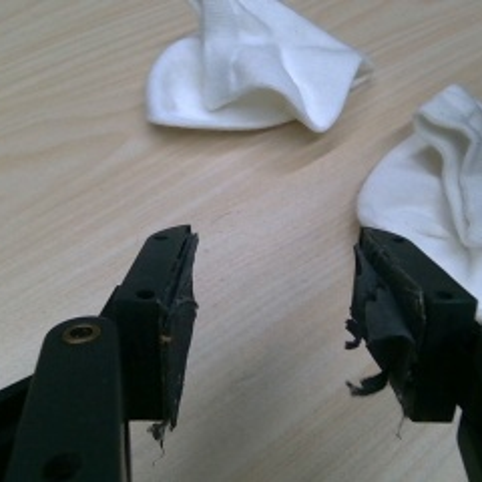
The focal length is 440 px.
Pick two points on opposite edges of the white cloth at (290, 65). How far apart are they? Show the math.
True size ≈ 9.9 cm
Opposite edges: (156, 63), (368, 67)
Apparent size = √((368 − 156)² + (67 − 63)²) = 212 px
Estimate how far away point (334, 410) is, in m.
0.13
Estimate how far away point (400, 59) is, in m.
0.23
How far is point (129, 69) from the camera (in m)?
0.21
